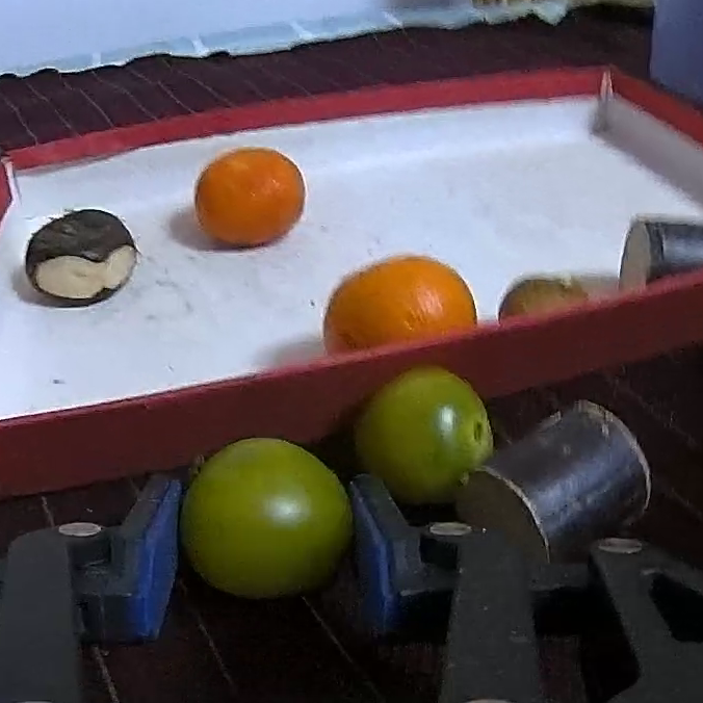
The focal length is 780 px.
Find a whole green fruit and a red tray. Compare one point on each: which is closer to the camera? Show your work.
Whole green fruit: pixel (262, 541), depth ≈ 13.1 cm
Red tray: pixel (168, 437), depth ≈ 19.3 cm
Depths: 13.1 < 19.3
Closer to the camera: whole green fruit
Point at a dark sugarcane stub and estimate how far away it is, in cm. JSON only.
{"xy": [569, 484], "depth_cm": 15.4}
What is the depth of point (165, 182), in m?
0.35
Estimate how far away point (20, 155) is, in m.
0.33
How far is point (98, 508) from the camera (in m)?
0.19
